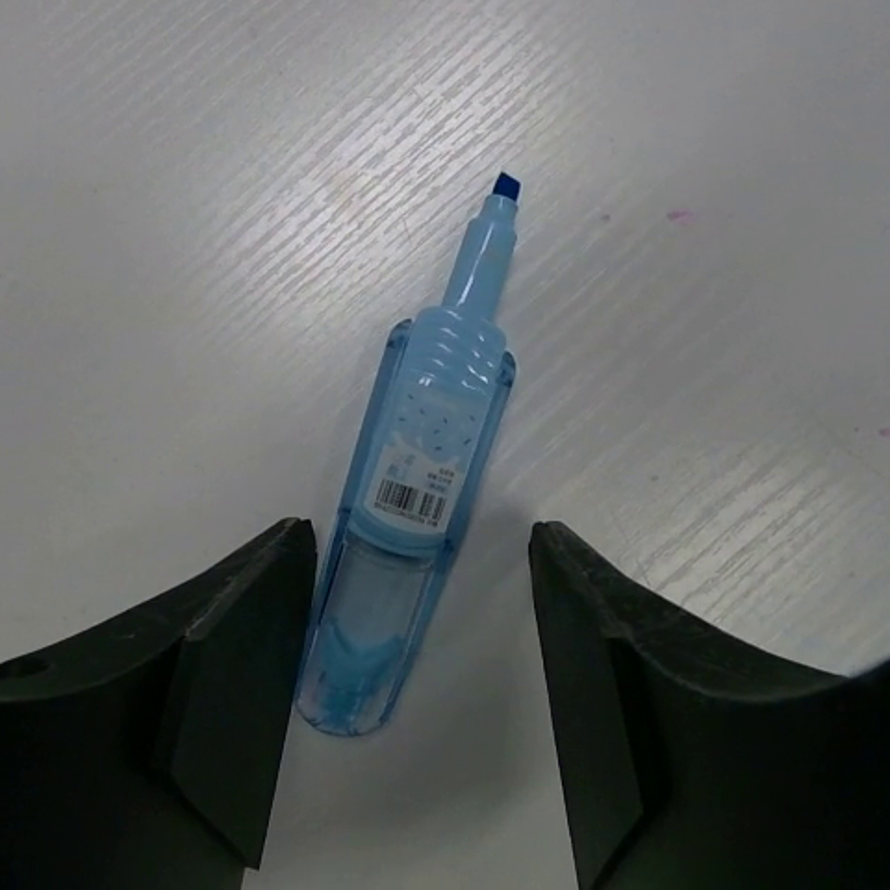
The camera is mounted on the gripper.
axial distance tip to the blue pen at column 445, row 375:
1.8 centimetres
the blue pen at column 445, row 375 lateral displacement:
right by 0.6 centimetres
